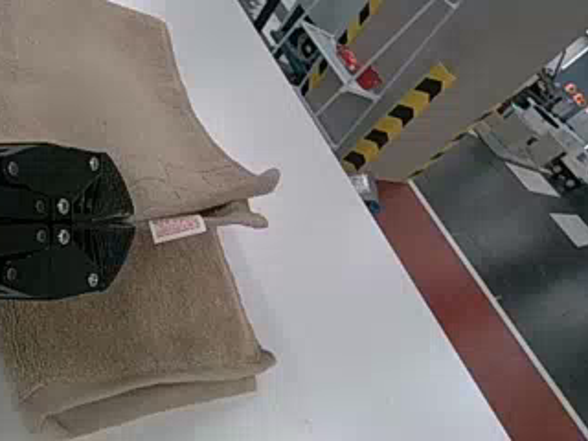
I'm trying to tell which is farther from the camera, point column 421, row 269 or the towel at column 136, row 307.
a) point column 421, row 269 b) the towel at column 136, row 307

a

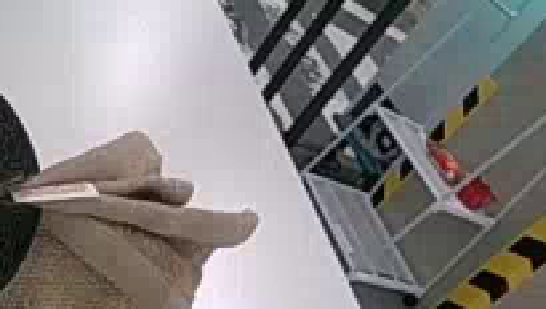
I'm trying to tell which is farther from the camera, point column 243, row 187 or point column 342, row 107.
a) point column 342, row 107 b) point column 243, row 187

a

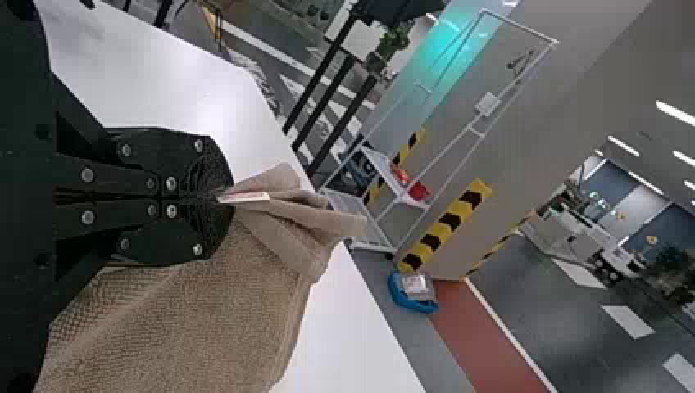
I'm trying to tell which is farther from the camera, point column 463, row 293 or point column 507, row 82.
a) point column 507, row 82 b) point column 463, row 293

b

